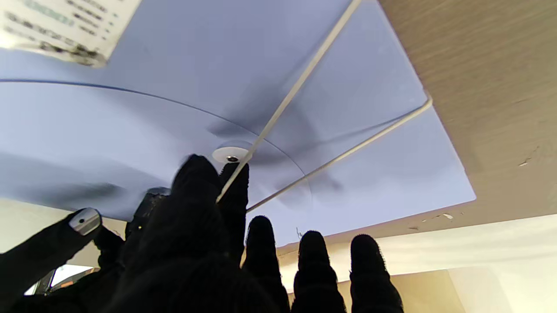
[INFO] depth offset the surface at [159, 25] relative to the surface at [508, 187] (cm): -15
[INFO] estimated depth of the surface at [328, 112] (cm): 11
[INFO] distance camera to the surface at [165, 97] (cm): 10
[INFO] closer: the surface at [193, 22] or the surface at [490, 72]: surface at [193, 22]
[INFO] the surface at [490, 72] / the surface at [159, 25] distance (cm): 14
